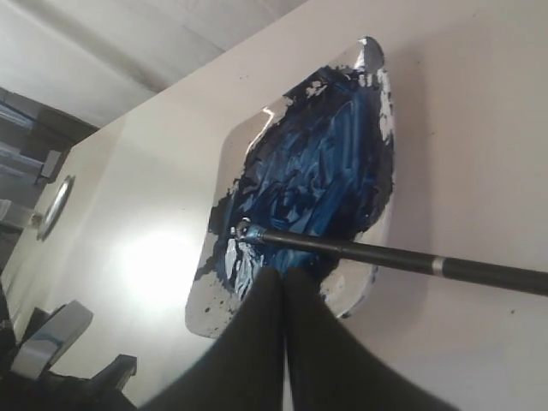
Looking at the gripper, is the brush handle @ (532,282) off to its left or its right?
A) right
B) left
A
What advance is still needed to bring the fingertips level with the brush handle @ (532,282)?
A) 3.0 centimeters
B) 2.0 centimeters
A
